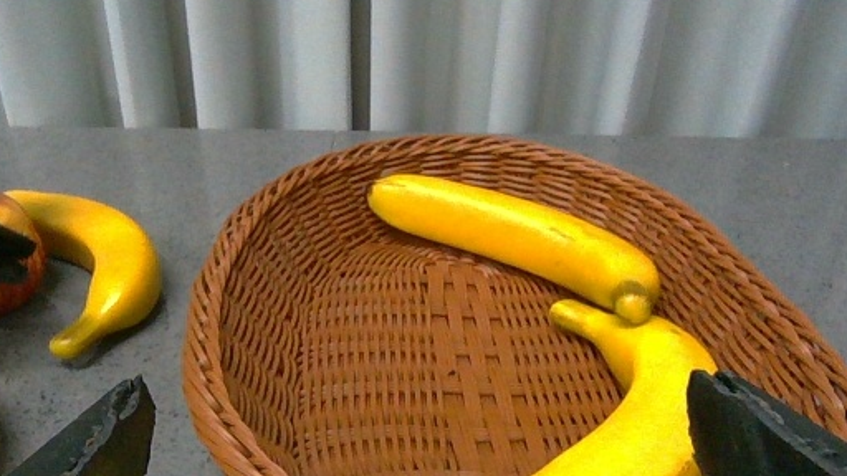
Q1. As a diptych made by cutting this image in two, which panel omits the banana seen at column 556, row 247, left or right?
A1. left

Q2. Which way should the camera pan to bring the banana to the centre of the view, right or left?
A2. right

